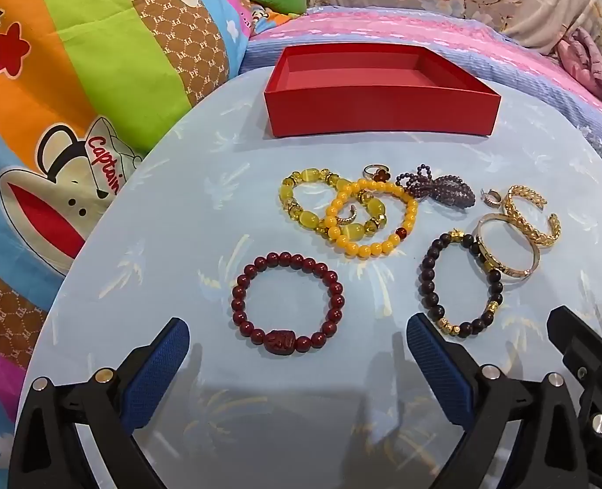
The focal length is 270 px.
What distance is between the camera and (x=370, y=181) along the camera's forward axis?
0.605 ft

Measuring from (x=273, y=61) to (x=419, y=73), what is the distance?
310 millimetres

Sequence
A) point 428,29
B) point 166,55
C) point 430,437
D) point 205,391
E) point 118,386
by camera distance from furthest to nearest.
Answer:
point 428,29 → point 166,55 → point 205,391 → point 430,437 → point 118,386

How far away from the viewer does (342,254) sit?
0.532 ft

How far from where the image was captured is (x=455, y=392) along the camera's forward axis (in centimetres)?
6.6

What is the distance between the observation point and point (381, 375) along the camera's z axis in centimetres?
11.6

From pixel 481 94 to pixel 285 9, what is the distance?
89.5 cm

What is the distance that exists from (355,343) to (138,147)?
0.344 m

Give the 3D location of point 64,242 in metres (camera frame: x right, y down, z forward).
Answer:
(-0.265, -0.001, 0.216)

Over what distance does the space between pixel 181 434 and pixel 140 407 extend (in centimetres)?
6.1

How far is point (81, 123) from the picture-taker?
8.62 inches

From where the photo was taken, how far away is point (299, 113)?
22.6 cm

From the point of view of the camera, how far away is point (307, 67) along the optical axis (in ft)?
1.253

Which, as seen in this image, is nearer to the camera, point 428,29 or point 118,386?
point 118,386

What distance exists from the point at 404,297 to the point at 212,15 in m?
0.527

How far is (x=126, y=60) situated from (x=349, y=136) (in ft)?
0.959

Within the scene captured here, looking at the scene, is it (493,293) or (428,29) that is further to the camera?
(428,29)

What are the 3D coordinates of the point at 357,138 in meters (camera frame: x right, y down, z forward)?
(0.053, -0.099, 0.235)

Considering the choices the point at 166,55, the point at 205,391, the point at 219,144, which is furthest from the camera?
the point at 166,55

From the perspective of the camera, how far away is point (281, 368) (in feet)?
0.408

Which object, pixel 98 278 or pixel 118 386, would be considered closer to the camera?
pixel 118 386

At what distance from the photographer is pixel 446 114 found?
8.43 inches

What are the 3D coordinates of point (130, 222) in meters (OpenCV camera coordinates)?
(-0.149, -0.018, 0.201)
